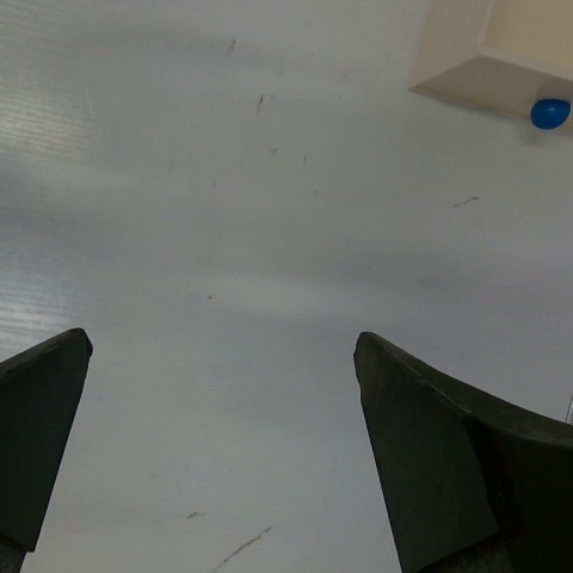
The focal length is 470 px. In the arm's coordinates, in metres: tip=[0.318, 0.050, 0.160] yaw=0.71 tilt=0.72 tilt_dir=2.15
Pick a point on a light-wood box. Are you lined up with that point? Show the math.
Light-wood box: at (498, 54)
Where the gripper would land if lowered vertically: (204, 275)
Gap right in the picture ≈ 0.138 m
Gap up in the picture ≈ 0.115 m
Picture right, in the arm's axes = (cos(yaw), sin(yaw)) = (cos(0.71), sin(0.71)) = (0.758, 0.652)
Picture up, in the arm's axes = (-sin(yaw), cos(yaw)) = (-0.652, 0.758)
Move = gap right · picture right + gap up · picture up = 0.138 · (0.758, 0.652) + 0.115 · (-0.652, 0.758) = (0.030, 0.177) m
New position = tip + move = (0.318, 0.050) + (0.030, 0.177) = (0.348, 0.227) m
Distance to move = √(0.030² + 0.177²) = 0.180 m
Lined up (within 0.02 m)? 0.180 ≥ 0.02, so no
